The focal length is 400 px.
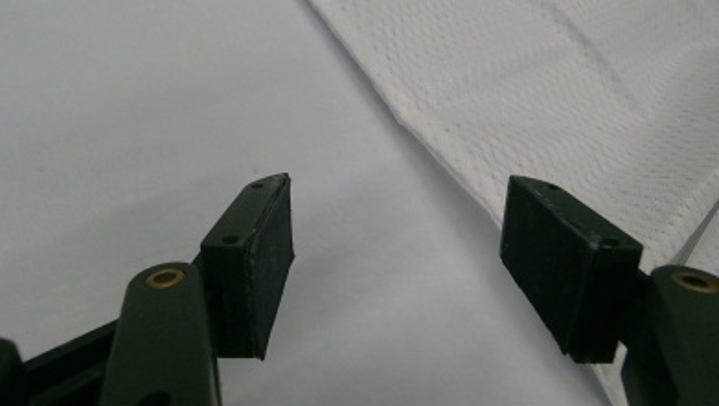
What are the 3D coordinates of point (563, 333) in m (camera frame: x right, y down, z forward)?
(0.041, 0.026, 0.081)

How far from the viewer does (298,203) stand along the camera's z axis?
0.503ft

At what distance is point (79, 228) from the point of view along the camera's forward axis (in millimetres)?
131

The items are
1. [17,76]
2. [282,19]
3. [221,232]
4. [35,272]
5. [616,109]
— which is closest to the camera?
[221,232]

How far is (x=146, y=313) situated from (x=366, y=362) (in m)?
0.090

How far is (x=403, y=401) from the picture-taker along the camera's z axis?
0.434 ft

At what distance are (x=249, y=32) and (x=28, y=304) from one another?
0.445 feet

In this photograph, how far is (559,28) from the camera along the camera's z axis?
0.237 metres

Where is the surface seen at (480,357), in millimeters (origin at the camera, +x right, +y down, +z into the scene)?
(44, 56, 145)

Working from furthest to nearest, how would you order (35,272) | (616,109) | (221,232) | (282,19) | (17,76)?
(616,109), (282,19), (17,76), (35,272), (221,232)

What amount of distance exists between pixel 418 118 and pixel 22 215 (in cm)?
15.3

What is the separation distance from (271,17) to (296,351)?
15.2 cm

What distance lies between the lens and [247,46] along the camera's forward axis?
0.179 meters

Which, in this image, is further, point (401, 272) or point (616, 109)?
point (616, 109)

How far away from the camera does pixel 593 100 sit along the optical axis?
217 millimetres

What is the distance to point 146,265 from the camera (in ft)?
0.430

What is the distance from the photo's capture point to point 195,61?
0.555 feet

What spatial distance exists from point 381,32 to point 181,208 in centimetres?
12.9

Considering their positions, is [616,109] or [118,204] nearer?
[118,204]

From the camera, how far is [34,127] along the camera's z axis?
5.59 inches

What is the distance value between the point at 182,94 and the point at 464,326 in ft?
0.470

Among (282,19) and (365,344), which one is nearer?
(365,344)

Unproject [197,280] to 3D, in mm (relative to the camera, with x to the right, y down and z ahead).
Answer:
(-28, 13, 69)
